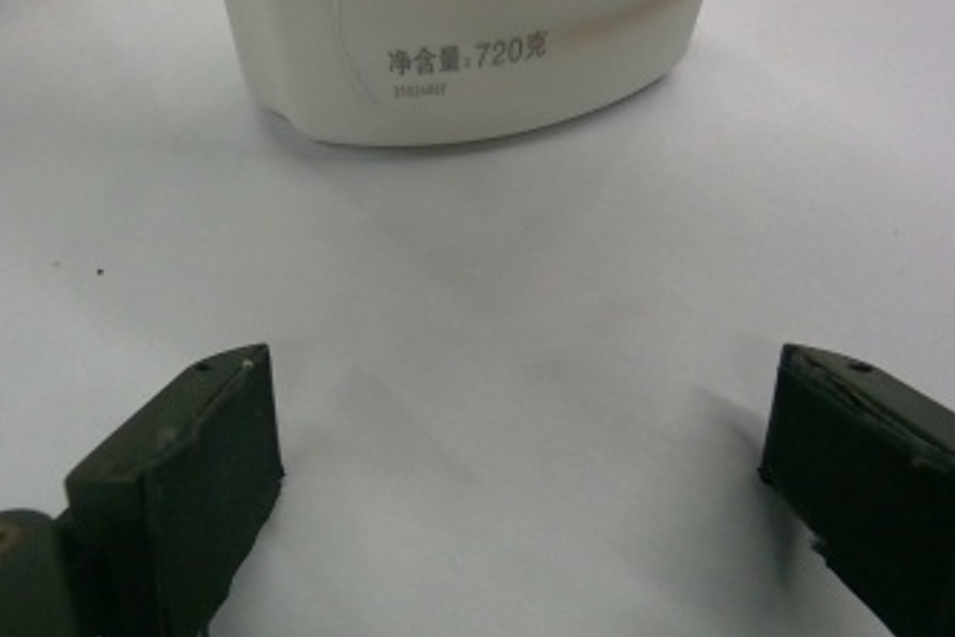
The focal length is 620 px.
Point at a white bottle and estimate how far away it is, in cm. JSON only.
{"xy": [385, 73], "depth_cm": 11.5}
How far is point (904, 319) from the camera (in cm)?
11.6
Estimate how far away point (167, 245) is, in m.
0.124
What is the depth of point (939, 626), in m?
0.063
